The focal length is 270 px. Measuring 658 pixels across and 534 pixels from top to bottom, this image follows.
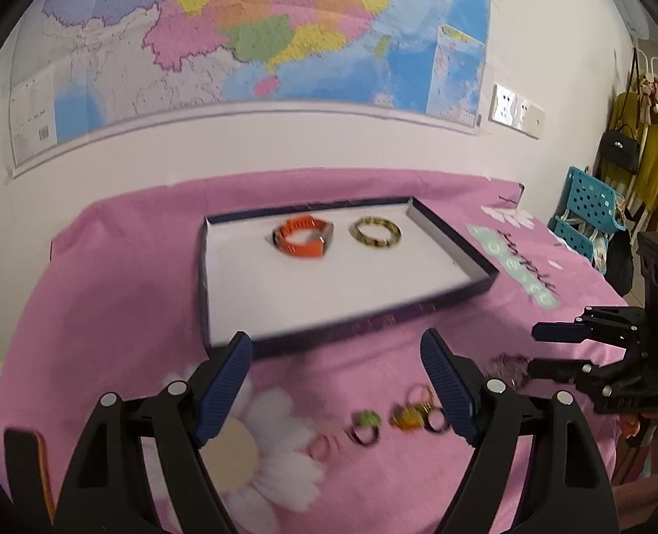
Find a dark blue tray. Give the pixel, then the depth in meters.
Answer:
[464,245], 0.302 meters

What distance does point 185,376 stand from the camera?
16.8 centimetres

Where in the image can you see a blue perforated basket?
[587, 209]

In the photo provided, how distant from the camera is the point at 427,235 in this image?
1.167 ft

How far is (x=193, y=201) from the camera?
34.7 cm

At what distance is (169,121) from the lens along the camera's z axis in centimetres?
28.3

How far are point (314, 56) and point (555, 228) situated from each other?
1051 mm

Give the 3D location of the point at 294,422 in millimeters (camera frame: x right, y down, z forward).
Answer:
(-23, 105, 155)

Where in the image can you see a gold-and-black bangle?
(375,231)

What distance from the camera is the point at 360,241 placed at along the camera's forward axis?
1.065 ft

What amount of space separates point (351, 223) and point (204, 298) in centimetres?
21.8

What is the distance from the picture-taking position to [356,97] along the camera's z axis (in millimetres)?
349

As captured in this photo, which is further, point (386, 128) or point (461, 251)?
point (386, 128)

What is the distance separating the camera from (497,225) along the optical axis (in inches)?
16.33

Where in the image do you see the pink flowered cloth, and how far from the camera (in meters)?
[117, 287], 0.224 meters

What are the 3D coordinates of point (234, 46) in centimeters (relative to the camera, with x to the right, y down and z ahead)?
(-13.0, -29.6, 24.7)

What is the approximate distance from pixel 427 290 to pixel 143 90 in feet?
1.486

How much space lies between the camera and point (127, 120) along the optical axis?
25.3cm

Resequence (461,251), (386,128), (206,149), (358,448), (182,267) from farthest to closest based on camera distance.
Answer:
(386,128) > (206,149) > (461,251) > (182,267) > (358,448)

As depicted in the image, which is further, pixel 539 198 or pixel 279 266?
pixel 539 198

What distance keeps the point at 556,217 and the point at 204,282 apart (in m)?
1.151

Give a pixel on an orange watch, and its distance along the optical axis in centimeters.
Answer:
(301, 235), 32.0 centimeters
